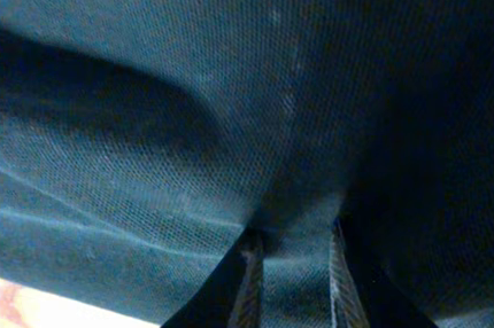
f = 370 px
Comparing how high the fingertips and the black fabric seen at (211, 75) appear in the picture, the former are lower.
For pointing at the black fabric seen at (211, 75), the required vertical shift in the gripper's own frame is up.
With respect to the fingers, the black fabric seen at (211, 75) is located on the left.
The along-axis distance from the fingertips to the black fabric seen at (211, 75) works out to 1.7 cm.
